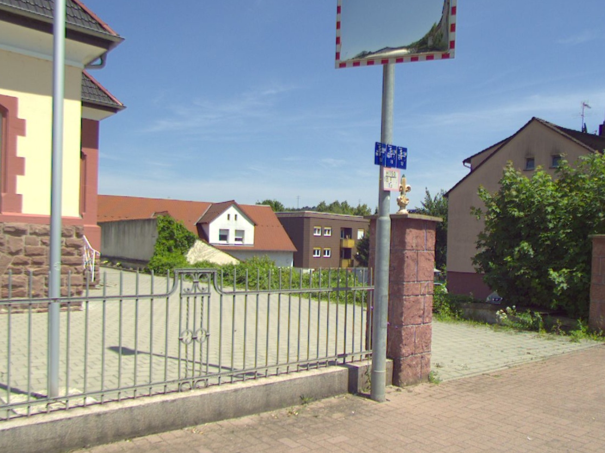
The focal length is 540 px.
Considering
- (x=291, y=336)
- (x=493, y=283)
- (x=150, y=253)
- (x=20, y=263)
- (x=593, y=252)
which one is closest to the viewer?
(x=291, y=336)

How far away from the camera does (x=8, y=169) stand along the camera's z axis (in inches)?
424

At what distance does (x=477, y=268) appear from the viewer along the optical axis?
12.6 meters

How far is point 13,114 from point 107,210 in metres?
33.1

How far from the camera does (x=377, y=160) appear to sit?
16.3ft

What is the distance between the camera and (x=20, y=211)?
428 inches

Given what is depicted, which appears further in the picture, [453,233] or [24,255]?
[453,233]

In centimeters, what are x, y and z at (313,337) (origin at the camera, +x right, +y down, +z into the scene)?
(18, 169, 842)

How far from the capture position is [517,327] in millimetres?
10290

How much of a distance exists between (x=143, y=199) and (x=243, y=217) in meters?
8.56

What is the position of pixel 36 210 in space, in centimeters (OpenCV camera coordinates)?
(-545, -31, 1109)

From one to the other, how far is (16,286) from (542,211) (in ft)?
34.9

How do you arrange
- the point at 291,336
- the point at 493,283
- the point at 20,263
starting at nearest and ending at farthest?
the point at 291,336 < the point at 20,263 < the point at 493,283

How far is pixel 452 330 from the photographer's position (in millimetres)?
9735

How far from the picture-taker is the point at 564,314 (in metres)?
10.3

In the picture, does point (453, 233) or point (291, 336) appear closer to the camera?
point (291, 336)

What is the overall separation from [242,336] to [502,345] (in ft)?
13.1

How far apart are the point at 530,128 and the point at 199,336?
3470 centimetres

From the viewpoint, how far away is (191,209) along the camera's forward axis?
154 feet

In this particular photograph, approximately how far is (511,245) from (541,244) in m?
0.85

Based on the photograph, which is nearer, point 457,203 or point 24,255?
point 24,255

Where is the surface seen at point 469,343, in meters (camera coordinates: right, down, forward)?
(2.56, 1.74, 8.25)

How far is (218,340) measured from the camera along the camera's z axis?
7.99m
